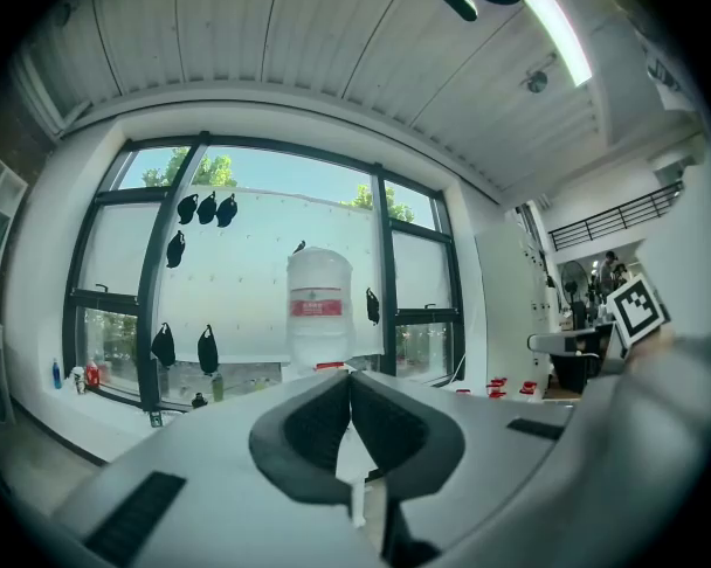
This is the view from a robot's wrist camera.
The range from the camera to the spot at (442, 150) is 161.7cm.
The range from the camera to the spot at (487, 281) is 151.8cm.
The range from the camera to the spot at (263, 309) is 108.9cm.
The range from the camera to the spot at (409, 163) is 162.0cm.
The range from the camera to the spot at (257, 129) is 112.9cm.
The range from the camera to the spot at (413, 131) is 145.4cm.
